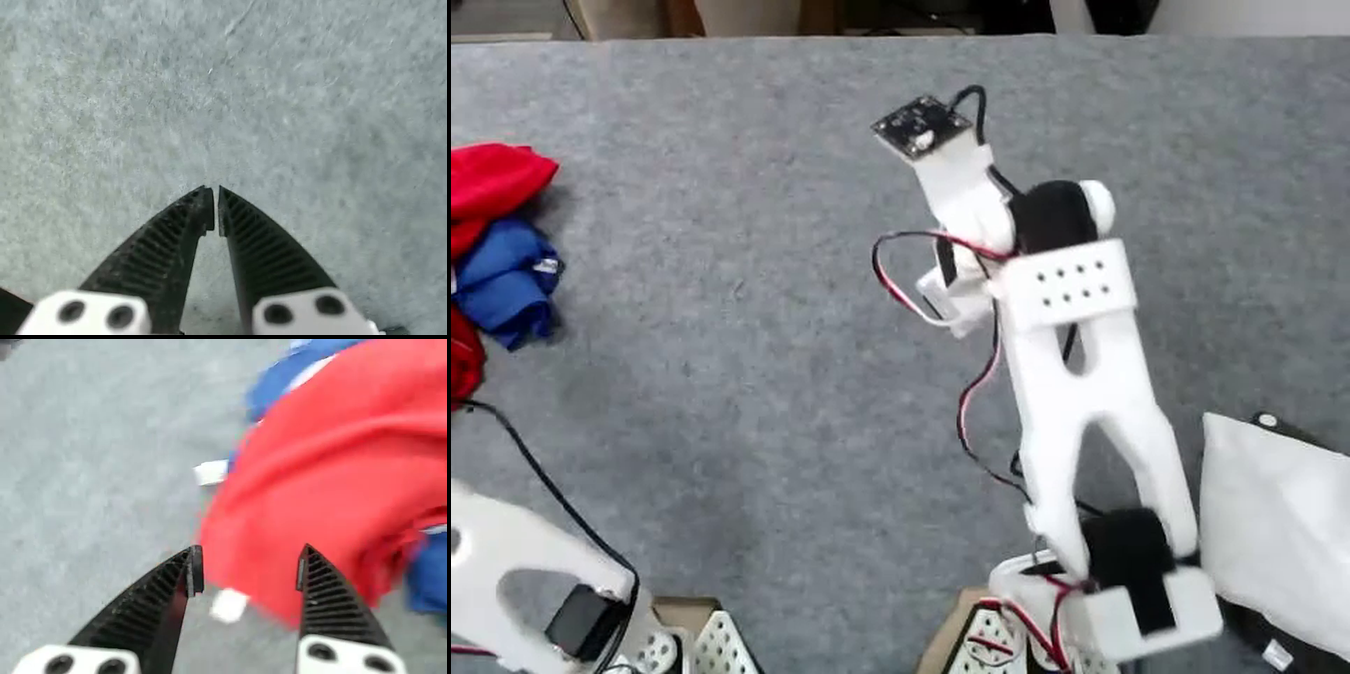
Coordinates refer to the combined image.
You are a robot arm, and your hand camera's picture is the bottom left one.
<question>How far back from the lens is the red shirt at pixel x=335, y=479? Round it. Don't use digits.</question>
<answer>Seven inches</answer>
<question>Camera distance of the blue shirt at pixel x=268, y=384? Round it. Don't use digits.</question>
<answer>Eight inches</answer>
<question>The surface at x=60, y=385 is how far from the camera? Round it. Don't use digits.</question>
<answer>Nine inches</answer>
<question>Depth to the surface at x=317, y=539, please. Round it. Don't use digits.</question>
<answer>Seven inches</answer>
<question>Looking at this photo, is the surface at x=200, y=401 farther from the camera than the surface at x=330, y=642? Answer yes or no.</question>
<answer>Yes</answer>
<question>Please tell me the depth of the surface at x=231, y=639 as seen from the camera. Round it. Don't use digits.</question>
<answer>Nine inches</answer>
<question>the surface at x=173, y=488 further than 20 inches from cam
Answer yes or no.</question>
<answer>No</answer>
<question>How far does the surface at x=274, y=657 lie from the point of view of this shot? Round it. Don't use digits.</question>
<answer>Nine inches</answer>
